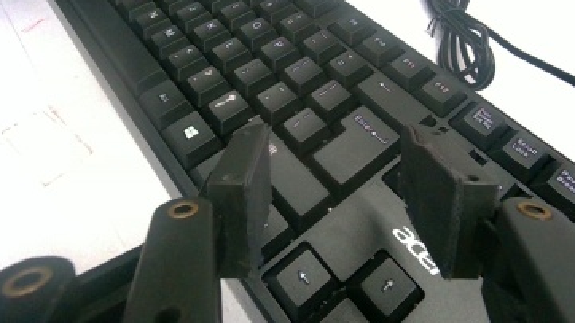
<question>Placing cropped thumbnails of the space bar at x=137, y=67 and the Shift key at x=360, y=151 side by side in their original left-to-right order, which would be at the right end, the space bar or the Shift key at x=360, y=151?</question>
<answer>The Shift key</answer>
<question>To drag the space bar away from the Shift key at x=360, y=151, should I pull it rightward in the picture?</question>
<answer>No</answer>
<question>If each object's y is its pixel distance from the top edge of the image, which is nearer zero, the space bar or the Shift key at x=360, y=151?</question>
<answer>The space bar</answer>
